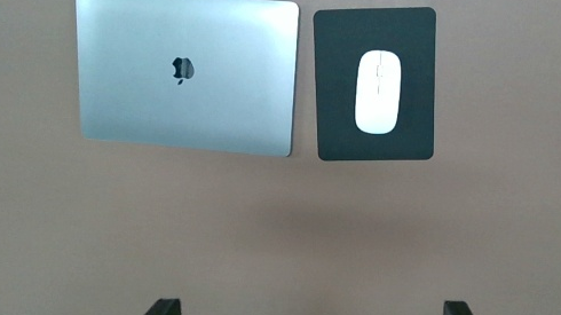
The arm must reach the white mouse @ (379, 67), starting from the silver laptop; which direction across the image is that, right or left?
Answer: right
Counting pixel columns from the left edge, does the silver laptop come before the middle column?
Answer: yes
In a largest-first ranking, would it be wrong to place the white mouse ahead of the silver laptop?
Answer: yes
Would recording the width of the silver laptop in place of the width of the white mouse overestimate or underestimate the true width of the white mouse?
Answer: overestimate
